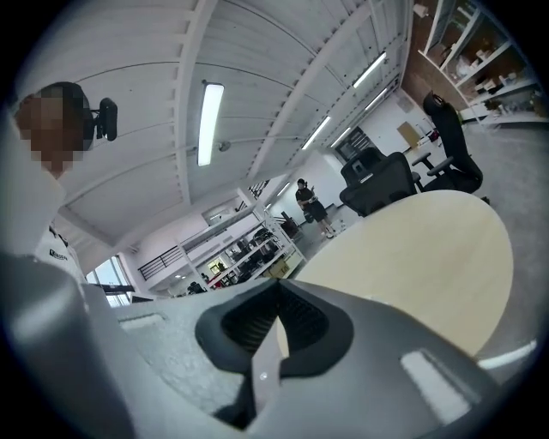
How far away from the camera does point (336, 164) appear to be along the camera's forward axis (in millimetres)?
3749

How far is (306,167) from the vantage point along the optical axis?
413.0 cm

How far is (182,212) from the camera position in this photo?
199.3 centimetres

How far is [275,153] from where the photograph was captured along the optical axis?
286.6 centimetres

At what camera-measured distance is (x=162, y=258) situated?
4262 mm

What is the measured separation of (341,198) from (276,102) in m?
1.81

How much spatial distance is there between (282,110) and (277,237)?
2.14 meters

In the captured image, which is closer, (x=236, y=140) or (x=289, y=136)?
(x=236, y=140)

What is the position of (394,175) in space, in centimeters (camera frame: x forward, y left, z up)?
(47.4, -54.1, 19.1)

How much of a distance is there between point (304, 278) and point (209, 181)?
7.454 ft

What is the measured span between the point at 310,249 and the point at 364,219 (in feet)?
7.46

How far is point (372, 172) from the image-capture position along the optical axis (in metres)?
0.51

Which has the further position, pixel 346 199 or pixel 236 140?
pixel 236 140

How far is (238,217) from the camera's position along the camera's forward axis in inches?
91.59

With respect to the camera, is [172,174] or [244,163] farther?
[244,163]

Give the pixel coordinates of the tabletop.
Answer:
(412, 257)

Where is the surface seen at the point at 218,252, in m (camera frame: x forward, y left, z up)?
(1.887, 0.945, -0.573)

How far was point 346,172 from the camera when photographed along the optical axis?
637 mm
